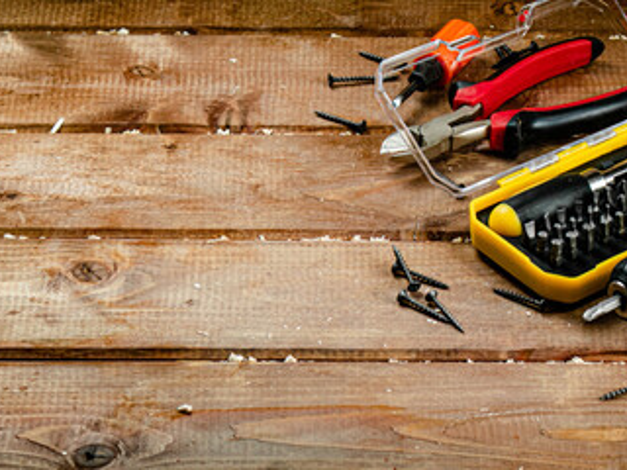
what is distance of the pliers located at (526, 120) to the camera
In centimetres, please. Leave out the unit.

76.4

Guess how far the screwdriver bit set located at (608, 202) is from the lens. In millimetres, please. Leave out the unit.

725

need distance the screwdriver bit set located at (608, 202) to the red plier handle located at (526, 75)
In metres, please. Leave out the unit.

0.113

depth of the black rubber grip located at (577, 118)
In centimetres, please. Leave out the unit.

77.2

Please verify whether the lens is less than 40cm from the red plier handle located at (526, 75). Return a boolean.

False

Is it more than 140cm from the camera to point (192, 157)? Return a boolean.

False

